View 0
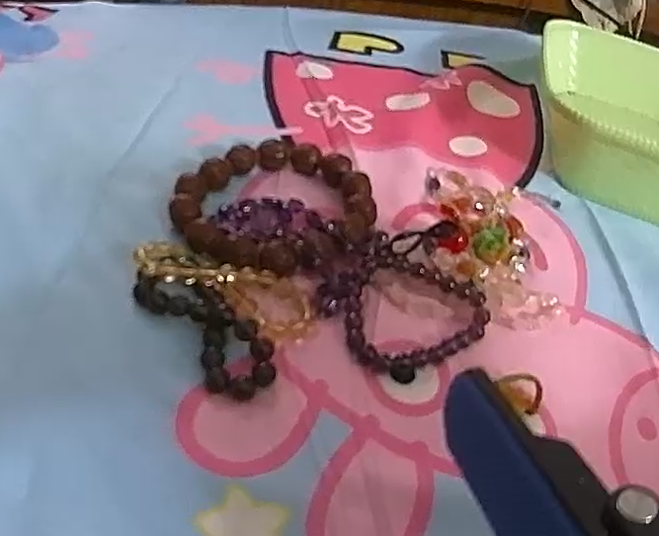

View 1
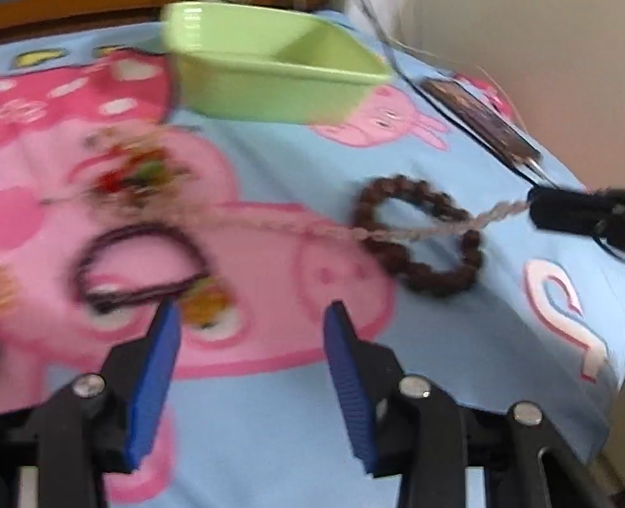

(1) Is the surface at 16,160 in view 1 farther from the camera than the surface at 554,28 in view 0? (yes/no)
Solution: no
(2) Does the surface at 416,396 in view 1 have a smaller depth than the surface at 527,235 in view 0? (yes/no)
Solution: yes
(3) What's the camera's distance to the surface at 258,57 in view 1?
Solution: 36.2 centimetres
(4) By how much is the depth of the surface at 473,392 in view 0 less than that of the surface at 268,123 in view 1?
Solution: 17.0 centimetres
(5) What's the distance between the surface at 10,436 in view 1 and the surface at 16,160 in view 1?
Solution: 19.5 centimetres
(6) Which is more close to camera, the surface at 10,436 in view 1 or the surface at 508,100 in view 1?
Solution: the surface at 10,436 in view 1
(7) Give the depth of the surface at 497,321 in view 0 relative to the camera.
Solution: 25.3 centimetres
